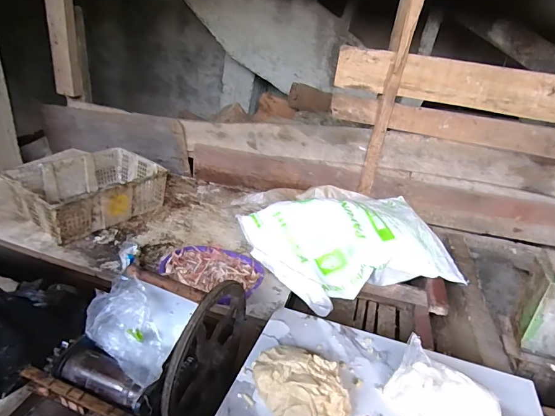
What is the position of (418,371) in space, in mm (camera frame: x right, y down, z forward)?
(225, 260, 596)

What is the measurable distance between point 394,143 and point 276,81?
131.6cm

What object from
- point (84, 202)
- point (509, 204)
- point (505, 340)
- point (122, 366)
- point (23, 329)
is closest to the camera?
point (122, 366)

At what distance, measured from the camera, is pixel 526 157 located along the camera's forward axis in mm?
1489

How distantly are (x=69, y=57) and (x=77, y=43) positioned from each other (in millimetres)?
77

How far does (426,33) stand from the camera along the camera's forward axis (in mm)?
2280

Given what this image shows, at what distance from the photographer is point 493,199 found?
5.241ft

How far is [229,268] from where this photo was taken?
3.592 feet

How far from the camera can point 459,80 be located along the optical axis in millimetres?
1429

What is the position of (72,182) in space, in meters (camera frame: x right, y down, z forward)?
(-0.826, -0.104, 1.542)

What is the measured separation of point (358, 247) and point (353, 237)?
0.121ft

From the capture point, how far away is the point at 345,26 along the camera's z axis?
240.7 centimetres

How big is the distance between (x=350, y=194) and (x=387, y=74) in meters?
0.535

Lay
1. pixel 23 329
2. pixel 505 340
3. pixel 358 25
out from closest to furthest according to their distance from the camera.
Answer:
pixel 23 329, pixel 505 340, pixel 358 25

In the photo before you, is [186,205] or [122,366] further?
[186,205]

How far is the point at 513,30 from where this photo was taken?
215.7 cm

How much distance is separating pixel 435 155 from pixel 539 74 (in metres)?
0.473

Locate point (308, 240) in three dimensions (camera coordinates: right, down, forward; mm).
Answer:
(104, 106, 1240)

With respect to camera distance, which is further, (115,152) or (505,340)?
(115,152)

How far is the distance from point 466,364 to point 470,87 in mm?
1137

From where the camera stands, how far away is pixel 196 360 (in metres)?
0.653

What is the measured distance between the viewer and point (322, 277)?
3.777 ft

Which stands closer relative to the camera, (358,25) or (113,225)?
(113,225)
